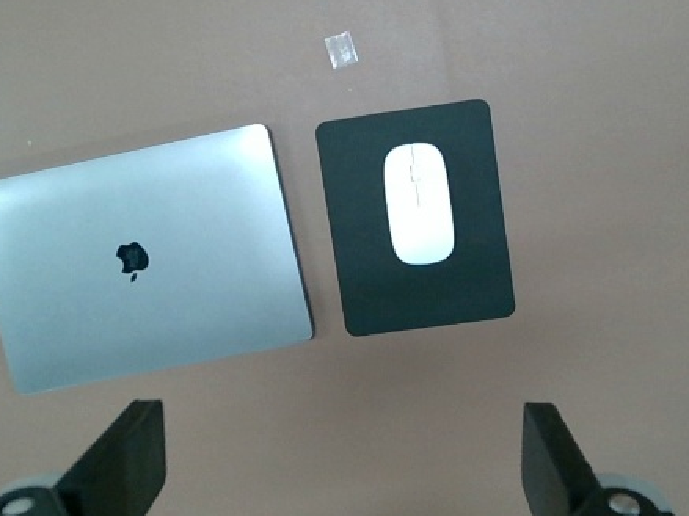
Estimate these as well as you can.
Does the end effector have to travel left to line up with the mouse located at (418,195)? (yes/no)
No
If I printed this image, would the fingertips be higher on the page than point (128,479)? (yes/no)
Yes
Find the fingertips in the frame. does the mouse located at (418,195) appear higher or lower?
Higher
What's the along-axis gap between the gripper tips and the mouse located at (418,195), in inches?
16.0 in
